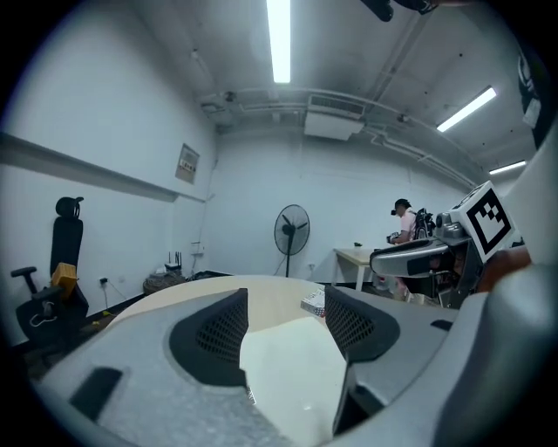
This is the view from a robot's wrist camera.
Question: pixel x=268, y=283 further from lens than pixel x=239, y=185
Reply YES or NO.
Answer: NO

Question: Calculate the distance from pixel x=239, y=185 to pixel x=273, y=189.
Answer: 2.1 feet

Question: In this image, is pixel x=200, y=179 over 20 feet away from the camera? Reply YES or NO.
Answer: NO

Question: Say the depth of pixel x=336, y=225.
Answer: 7.3 feet

